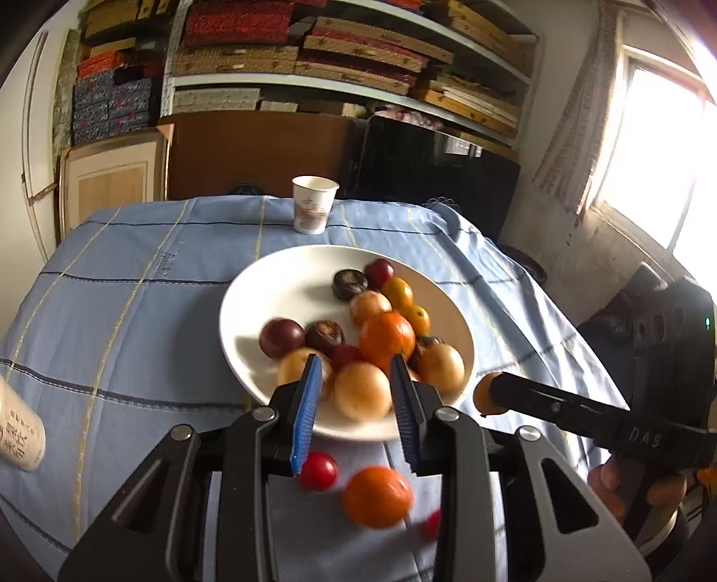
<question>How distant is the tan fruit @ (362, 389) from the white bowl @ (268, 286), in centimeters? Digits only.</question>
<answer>16.7</answer>
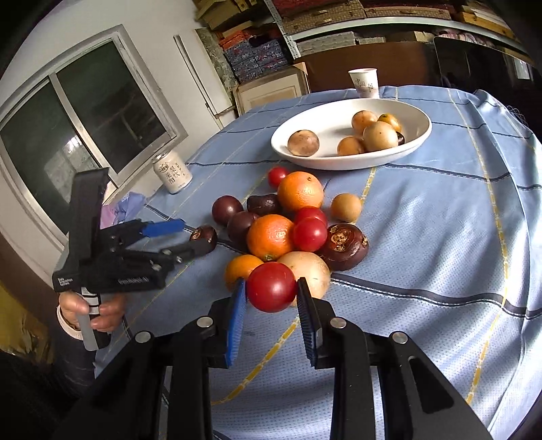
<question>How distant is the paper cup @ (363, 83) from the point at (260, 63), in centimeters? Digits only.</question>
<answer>133.8</answer>
